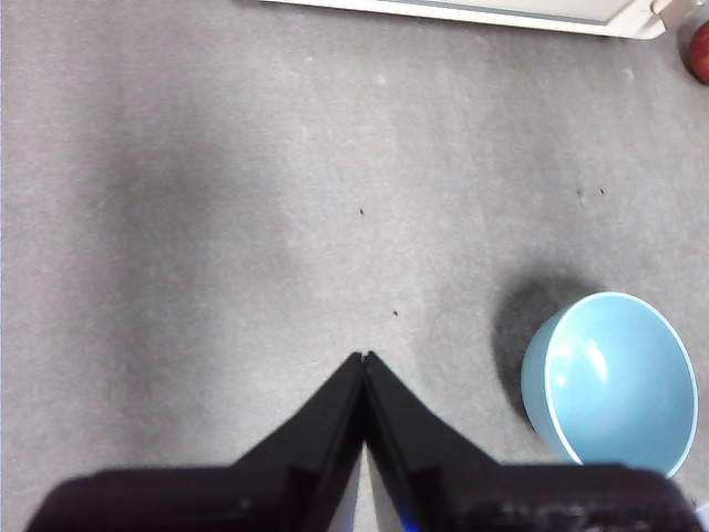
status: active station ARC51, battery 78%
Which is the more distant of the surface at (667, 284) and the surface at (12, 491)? surface at (667, 284)
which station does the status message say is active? the active station is ARC51.
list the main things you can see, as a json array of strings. ["light blue bowl", "white-framed object", "round red object", "black gripper fingers"]
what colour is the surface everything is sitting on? grey
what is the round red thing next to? it's next to the corner of the white-framed object at the top right.
